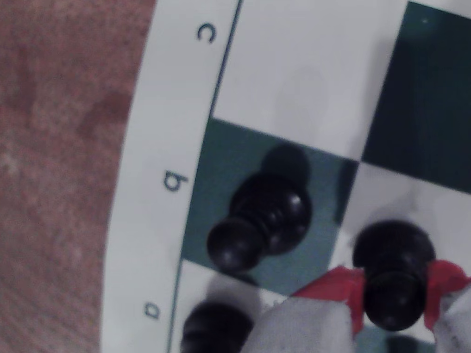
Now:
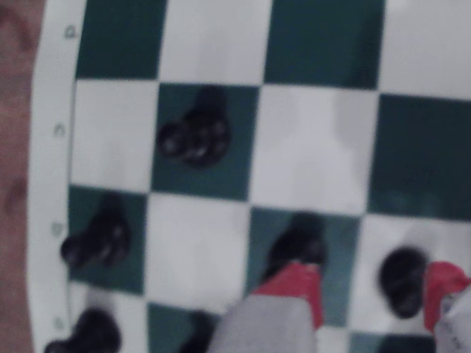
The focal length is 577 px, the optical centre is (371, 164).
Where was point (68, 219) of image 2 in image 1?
[195, 173]
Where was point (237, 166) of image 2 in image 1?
out of view
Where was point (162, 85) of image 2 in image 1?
[413, 5]
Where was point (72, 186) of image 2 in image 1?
[211, 122]
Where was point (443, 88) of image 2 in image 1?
out of view
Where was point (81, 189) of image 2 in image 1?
[231, 130]
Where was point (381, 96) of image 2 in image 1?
out of view
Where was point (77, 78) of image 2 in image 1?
out of view
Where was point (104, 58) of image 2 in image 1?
out of view
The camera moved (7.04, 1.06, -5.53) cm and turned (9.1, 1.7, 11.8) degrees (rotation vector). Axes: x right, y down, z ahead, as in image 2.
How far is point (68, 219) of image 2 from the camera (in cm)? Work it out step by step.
Match in image 1: (195, 173)
Lens distortion: too large to triangulate
Estimated depth ≈ 18.6 cm
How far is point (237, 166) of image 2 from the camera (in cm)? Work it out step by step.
Match in image 1: out of view, so can't triangulate
Estimated depth ≈ 18.0 cm
